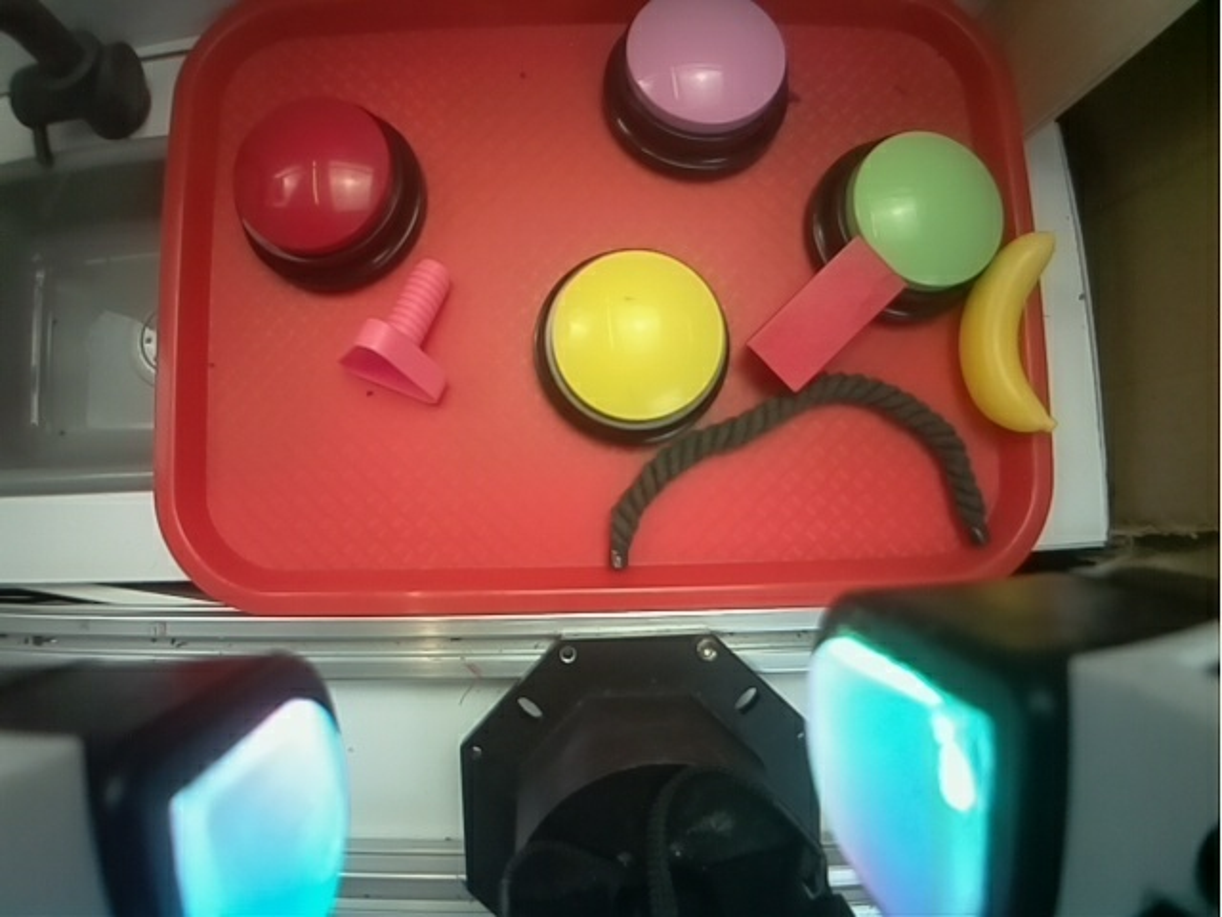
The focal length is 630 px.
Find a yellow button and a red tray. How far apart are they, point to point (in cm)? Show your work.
Yellow button: pixel (634, 337), depth ≈ 26.7 cm
Red tray: pixel (210, 514), depth ≈ 29.6 cm
Difference across the image ≈ 21.5 cm
Depth difference = 29.6 − 26.7 = 2.9 cm
Total distance = √(difference across the image² + depth difference²) = √(21.5² + 2.9²) = 21.7 cm
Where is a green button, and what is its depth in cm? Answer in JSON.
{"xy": [925, 207], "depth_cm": 26.9}
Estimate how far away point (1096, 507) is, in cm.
30.1
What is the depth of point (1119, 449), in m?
0.30
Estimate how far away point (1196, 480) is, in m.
0.27
